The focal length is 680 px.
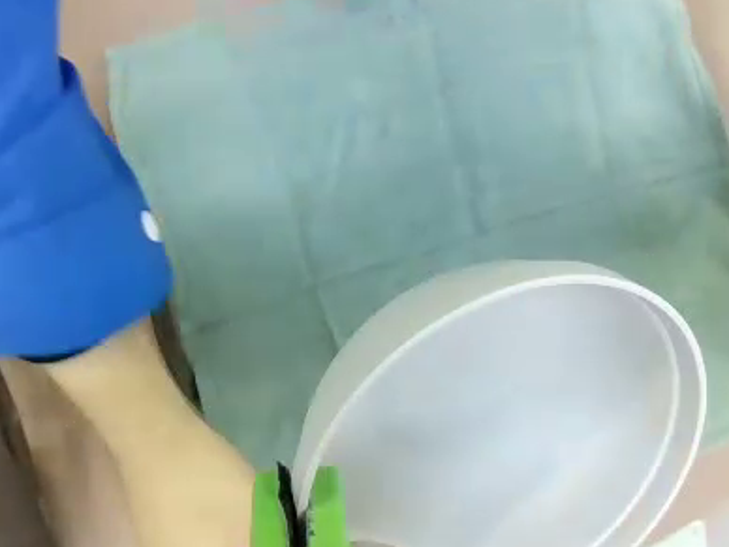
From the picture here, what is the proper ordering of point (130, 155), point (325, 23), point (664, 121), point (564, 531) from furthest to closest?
point (664, 121) > point (325, 23) > point (130, 155) > point (564, 531)

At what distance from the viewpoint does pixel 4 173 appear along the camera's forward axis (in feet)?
0.74

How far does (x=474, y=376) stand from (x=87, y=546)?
37.9 centimetres

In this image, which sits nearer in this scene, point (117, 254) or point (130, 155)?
point (117, 254)

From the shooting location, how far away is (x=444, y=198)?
0.44 meters

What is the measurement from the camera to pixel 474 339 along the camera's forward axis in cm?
16.2

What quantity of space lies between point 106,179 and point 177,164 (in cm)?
14.0

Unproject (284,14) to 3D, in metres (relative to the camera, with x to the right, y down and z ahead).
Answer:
(-0.051, -0.167, 0.416)

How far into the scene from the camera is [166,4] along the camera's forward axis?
1.315 ft

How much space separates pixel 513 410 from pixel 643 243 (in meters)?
0.35

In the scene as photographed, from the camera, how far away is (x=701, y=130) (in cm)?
46.4

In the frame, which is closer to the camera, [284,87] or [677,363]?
[677,363]

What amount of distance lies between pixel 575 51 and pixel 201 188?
0.27m

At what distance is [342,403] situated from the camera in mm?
136

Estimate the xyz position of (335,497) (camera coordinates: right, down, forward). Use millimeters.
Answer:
(-6, 43, 128)

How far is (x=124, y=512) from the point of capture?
43.0 centimetres

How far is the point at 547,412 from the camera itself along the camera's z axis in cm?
17.6

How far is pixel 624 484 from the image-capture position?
179mm

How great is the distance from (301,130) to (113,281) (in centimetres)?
18.7

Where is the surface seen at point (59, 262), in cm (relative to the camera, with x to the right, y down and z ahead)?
(-11.9, -0.4, 24.8)

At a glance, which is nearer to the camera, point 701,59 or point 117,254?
point 117,254

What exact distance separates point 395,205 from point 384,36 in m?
0.11

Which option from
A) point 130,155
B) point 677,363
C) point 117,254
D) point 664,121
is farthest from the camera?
point 664,121
